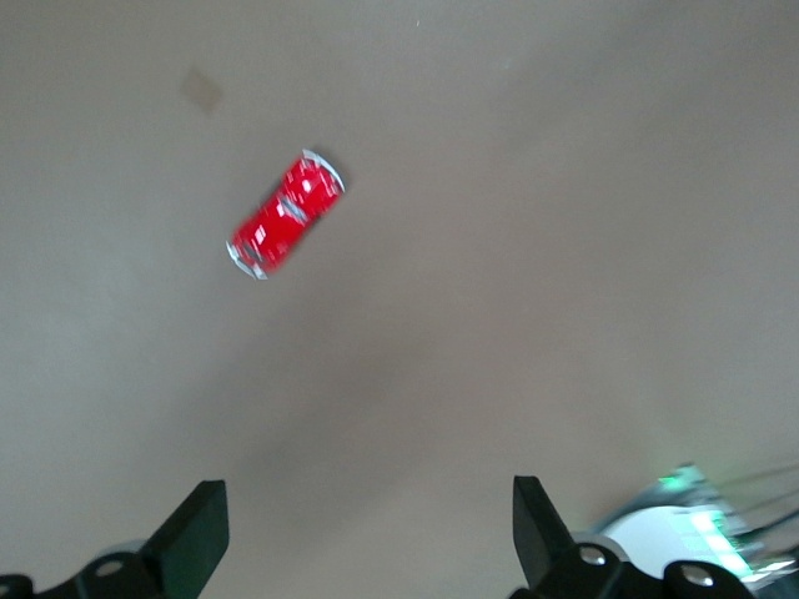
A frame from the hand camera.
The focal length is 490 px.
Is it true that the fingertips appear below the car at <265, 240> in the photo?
yes
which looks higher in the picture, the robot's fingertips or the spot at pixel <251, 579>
the robot's fingertips
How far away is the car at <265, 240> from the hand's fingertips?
30.1 cm
